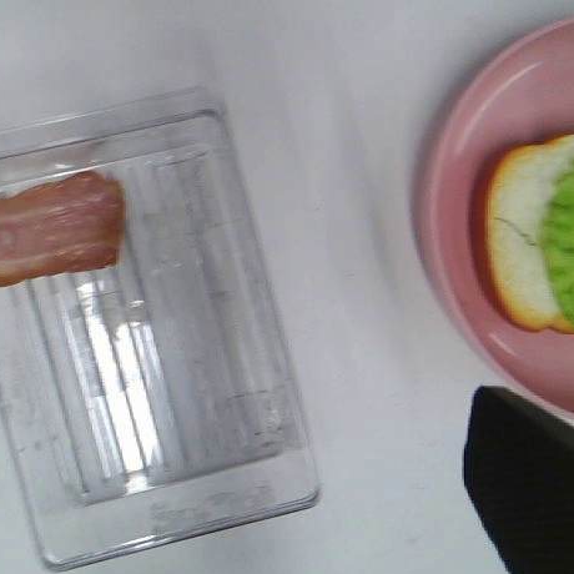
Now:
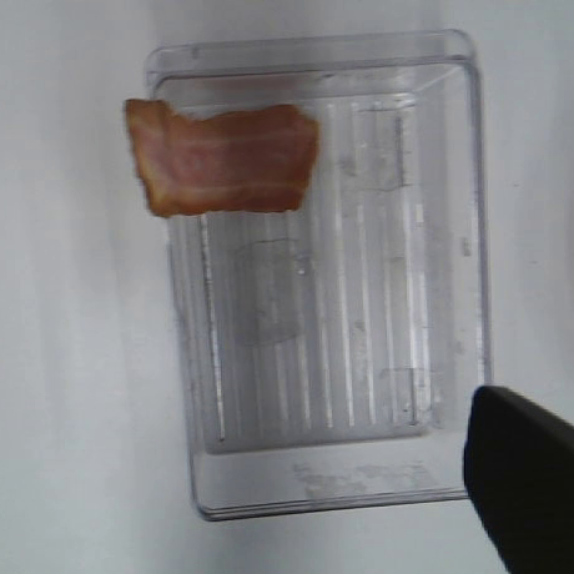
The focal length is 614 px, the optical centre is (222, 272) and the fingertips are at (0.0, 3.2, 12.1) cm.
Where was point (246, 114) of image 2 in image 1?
[53, 185]
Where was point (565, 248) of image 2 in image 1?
[377, 258]
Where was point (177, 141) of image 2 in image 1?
out of view
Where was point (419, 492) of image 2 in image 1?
[257, 511]
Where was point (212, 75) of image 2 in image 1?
out of view
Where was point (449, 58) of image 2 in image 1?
[199, 112]
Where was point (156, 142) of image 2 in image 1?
out of view
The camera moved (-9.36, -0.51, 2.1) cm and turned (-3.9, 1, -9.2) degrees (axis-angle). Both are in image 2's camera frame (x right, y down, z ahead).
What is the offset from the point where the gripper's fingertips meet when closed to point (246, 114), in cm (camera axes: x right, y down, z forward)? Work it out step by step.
In image 1: (53, 185)
Lens distortion: small
Corrected for the turn = (53, 185) rotated by (3.9, -1, 9.2) degrees = (59, 114)
Parallax in x = 59 - 246 = -187 px
Pixels from centre = 59 - 222 = -163 px
Depth = (focal length * move right - pixels from centre * move ahead) / parallax = (614 * (-9.36) - (-163) * 2.1) / (-187) = (-5747.04 - (-342.3)) / (-187) = -5404.74 / (-187) = 28.9 cm
Right of the camera = (x - centre x) * depth / focal length = (246 - 222) * 28.9 / 614 = 1.1 cm
Down from the camera = (y - centre y) * depth / focal length = (114 - 272) * 28.9 / 614 = -7.4 cm
Offset = (right, down, depth) - fingertips = (1.1, -7.4, 28.9) - (0.0, 3.2, 12.1) = (1.1, -10.6, 16.8) cm
Between the fingers? no
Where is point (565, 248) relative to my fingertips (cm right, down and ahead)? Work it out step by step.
In image 1: (377, 258)
Lens distortion: small
Corrected for the turn = (377, 258) rotated by (3.9, -1, 9.2) degrees = (370, 240)
Parallax in x = 370 - 565 = -195 px
Pixels from centre = 370 - 222 = 148 px
Depth = (focal length * move right - pixels from centre * move ahead) / parallax = (614 * (-9.36) - 148 * 2.1) / (-195) = (-5747.04 - 310.8) / (-195) = -6057.84 / (-195) = 31.1 cm
Right of the camera: about 17.2 cm
Down from the camera: about -1.2 cm
Offset = (right, down, depth) - fingertips = (17.2, -1.2, 31.1) - (0.0, 3.2, 12.1) = (17.2, -4.4, 19.0) cm
Between the fingers? no
